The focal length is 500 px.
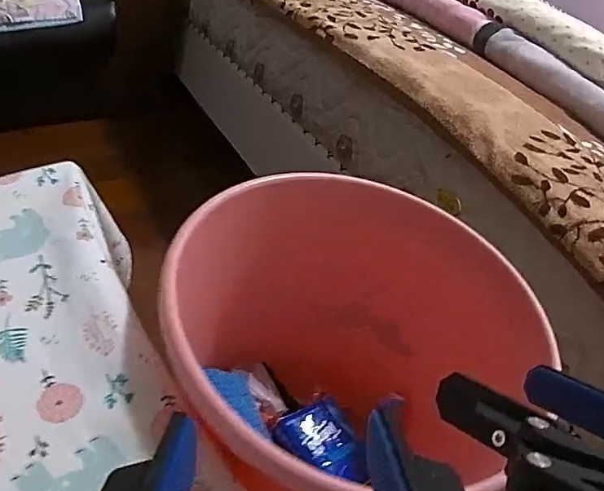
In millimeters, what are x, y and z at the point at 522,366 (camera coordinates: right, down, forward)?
(134, 70, 276)

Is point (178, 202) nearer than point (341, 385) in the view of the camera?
No

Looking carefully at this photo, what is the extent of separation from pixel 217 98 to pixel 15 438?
42.54 inches

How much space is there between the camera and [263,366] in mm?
395

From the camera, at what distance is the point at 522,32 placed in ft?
2.602

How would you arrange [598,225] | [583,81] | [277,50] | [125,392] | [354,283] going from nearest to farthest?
1. [125,392]
2. [354,283]
3. [598,225]
4. [583,81]
5. [277,50]

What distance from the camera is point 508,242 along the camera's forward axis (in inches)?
22.15

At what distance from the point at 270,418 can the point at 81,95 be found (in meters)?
1.123

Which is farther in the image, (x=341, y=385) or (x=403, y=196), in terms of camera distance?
(x=341, y=385)

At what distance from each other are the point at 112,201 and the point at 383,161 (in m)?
0.633

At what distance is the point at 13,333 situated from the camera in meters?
0.221

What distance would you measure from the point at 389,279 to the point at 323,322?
0.217ft

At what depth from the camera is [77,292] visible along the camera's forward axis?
24.8 centimetres

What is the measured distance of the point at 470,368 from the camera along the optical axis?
327mm

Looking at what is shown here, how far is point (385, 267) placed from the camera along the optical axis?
366mm

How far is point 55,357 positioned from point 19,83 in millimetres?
1132

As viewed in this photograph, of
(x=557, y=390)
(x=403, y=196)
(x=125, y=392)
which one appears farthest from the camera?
(x=403, y=196)

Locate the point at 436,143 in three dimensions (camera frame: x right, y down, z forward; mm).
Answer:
(176, -135, 636)

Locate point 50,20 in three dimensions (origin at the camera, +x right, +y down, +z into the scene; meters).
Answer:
(-0.580, -0.546, 0.994)

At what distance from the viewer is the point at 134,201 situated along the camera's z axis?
1.074 metres

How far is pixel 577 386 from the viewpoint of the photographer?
18.4cm

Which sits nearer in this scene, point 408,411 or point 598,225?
point 408,411

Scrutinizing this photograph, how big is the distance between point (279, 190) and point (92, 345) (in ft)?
0.488
